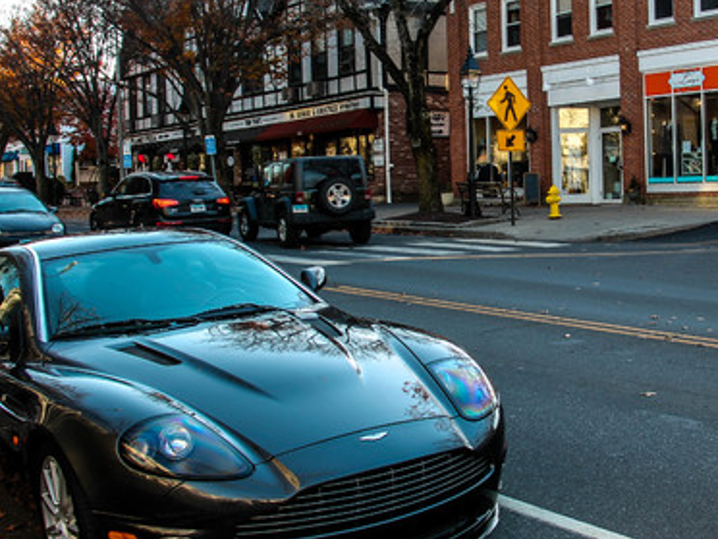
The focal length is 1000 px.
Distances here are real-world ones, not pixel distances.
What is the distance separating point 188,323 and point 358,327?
2.65 ft

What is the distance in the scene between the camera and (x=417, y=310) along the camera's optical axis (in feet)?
37.5

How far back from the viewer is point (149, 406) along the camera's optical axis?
3.86 meters

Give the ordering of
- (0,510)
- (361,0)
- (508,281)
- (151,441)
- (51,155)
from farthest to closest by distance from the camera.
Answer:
(51,155) → (361,0) → (508,281) → (0,510) → (151,441)

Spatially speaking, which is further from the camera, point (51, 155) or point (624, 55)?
point (51, 155)

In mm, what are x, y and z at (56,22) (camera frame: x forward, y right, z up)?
(38373, -11111, 9148)

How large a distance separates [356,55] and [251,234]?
63.3 ft

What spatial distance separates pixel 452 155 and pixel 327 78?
31.9 feet

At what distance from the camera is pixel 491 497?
13.4 ft

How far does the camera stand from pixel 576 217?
26.0 meters

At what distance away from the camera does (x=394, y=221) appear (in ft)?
90.1

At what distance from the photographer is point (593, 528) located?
174 inches

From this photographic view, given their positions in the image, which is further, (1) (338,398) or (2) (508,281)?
(2) (508,281)

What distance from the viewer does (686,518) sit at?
447cm

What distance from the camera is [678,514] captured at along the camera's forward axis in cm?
452

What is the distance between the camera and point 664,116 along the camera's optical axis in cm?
2835

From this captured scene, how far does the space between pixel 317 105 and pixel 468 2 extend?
10430 millimetres

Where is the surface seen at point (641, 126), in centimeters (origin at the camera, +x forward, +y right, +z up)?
(2892, 833, 422)

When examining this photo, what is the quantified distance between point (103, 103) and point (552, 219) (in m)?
26.0

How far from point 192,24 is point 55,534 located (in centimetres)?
2933

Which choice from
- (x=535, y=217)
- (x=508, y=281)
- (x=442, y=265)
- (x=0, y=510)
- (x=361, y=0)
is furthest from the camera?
(x=361, y=0)

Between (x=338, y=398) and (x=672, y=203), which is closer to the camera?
(x=338, y=398)

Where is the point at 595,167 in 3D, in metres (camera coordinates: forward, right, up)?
(31.23, 7.49, 3.25)
